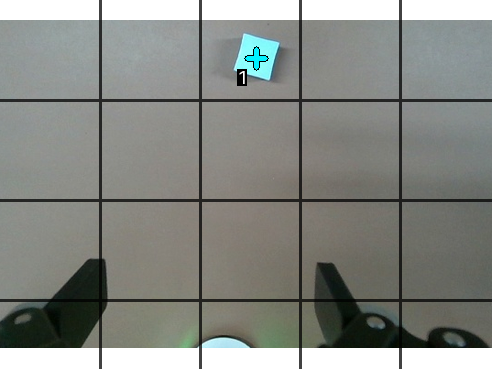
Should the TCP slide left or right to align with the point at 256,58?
Right
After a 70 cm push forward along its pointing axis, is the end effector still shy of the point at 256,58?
No
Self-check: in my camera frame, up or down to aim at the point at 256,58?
Up
